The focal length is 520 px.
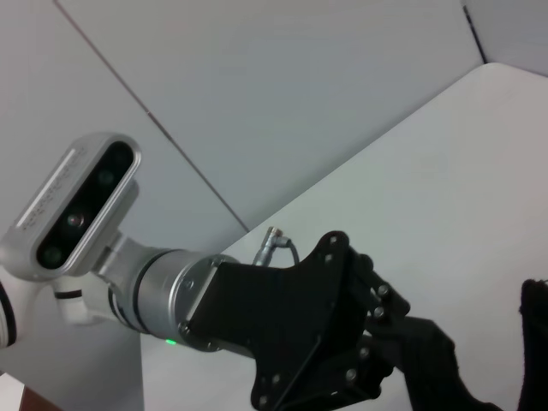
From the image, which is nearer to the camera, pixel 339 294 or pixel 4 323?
pixel 339 294

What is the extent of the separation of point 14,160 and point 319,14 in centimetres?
40.5

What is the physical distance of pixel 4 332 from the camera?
0.335 metres

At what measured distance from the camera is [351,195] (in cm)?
65.3

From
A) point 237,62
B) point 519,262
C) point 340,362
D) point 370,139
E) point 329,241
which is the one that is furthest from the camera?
point 370,139

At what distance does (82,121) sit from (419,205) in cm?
40.2

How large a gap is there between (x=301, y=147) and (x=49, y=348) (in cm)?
45.7

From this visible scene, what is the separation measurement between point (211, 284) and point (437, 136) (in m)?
0.451

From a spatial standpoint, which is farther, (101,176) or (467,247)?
(467,247)

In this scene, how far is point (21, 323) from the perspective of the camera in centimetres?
34.2

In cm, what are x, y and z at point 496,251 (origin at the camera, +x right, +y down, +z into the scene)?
(19.5, 4.0, 47.2)

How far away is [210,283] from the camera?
0.280 metres

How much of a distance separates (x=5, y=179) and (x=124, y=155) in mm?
417

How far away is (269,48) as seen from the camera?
64.0 centimetres

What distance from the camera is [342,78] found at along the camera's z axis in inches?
26.79

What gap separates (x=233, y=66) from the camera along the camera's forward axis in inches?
25.09

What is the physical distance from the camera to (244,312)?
0.796 feet

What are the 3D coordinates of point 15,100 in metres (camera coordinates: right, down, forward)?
(-0.298, -0.120, 0.591)

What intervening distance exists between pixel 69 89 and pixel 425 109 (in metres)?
0.449

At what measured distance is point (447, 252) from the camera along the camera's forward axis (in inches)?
19.78

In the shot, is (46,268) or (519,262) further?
(519,262)

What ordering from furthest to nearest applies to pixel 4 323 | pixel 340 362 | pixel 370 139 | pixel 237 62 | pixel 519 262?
1. pixel 370 139
2. pixel 237 62
3. pixel 519 262
4. pixel 4 323
5. pixel 340 362

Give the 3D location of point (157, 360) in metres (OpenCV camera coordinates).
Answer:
(-0.148, 0.186, 0.631)
